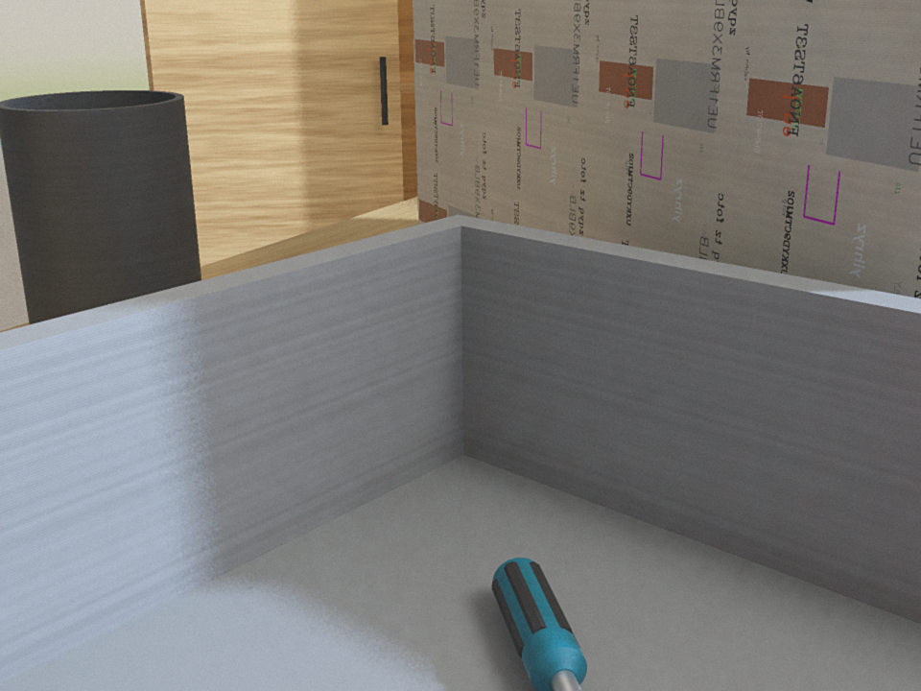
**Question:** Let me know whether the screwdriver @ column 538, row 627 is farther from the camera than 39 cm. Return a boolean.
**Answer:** False

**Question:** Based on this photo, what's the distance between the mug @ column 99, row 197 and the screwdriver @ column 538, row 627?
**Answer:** Close to 24.3 cm.

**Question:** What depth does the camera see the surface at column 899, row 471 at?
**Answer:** About 23.5 cm.

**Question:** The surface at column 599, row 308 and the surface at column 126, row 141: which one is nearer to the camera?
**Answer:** The surface at column 599, row 308 is in front.

